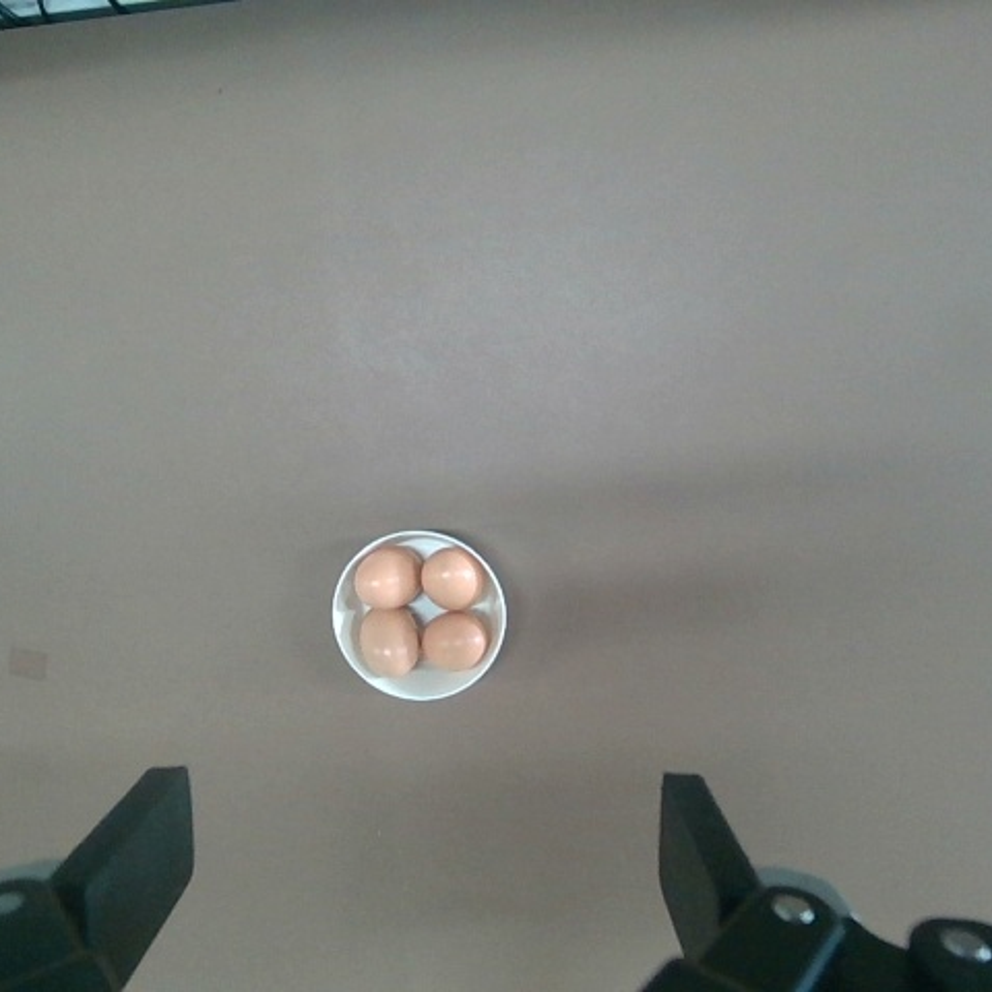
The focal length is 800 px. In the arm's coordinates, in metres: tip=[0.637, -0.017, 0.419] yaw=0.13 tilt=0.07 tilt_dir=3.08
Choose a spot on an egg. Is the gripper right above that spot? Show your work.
Egg: pixel (455, 639)
Where the gripper would land: (505, 522)
Error right in the image ≈ -0.033 m
Error up in the image ≈ -0.075 m
Image right, in the arm's axes = (cos(yaw), sin(yaw)) = (cos(0.13), sin(0.13)) = (0.992, 0.130)
Image up, in the arm's axes = (-sin(yaw), cos(yaw)) = (-0.130, 0.992)
Move = error right × image right + error up × image up = -0.033 × (0.992, 0.130) + (-0.075) × (-0.130, 0.992) = (-0.023, -0.079) m
New position = tip + move = (0.637, -0.017) + (-0.023, -0.079) = (0.614, -0.096) m
Distance to move = √((-0.023)² + (-0.079)²) = 0.082 m
Lined up (within 0.02 m)? 0.082 ≥ 0.02, so no
